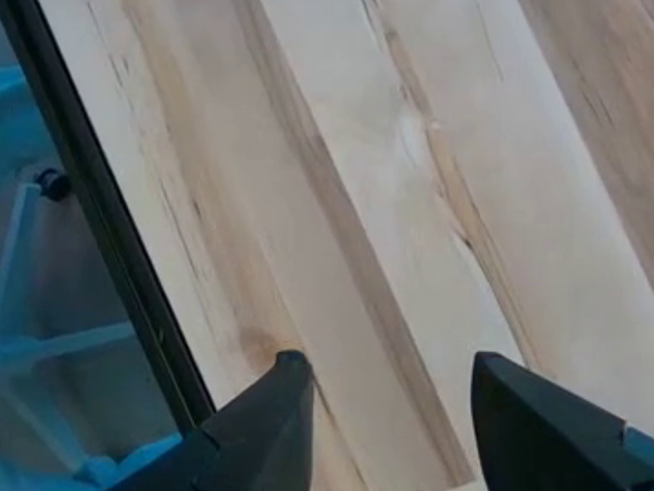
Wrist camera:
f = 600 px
* **the spot at x=119, y=167 depth (from camera):** 10.7 inches
* **the spot at x=281, y=76 depth value:** 9.7 inches
* **the spot at x=524, y=156 / the spot at x=119, y=167 distance:** 6.9 inches
* **lens-to-spot at x=541, y=132 distance:** 8.6 inches
* **the spot at x=524, y=156 observed depth:** 8.7 inches
* **further back: the spot at x=394, y=464 or the spot at x=266, y=376:** The spot at x=394, y=464
* **the spot at x=612, y=449 depth value:** 2.6 inches
